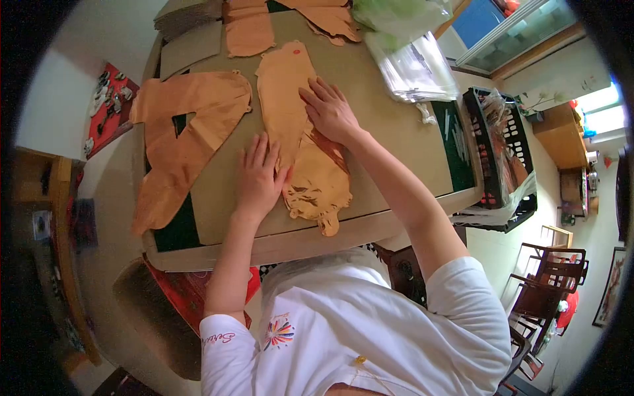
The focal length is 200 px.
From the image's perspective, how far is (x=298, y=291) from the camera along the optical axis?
33.5 cm

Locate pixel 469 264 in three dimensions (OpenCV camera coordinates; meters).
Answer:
(0.203, 0.094, 0.214)

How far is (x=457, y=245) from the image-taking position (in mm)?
250

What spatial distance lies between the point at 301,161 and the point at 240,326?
31.2cm

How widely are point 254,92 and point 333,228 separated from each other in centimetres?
32.6

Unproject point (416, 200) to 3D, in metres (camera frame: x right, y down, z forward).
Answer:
(0.148, 0.006, 0.296)

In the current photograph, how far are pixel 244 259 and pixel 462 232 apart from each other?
93.9 centimetres

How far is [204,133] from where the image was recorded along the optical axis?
0.35 metres

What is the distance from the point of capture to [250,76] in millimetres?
371

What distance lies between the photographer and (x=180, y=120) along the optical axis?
352 mm

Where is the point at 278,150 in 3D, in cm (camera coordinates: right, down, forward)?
(-8.3, -8.7, 37.5)

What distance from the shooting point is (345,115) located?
36.2cm

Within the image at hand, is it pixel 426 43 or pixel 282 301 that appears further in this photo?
pixel 426 43

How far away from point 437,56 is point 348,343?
70.7 cm

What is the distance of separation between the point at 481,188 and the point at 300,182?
505 millimetres

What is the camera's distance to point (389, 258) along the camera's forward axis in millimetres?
847

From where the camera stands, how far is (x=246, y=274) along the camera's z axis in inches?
13.07

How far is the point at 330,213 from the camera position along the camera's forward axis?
15.22 inches

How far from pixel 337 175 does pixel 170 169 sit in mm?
364
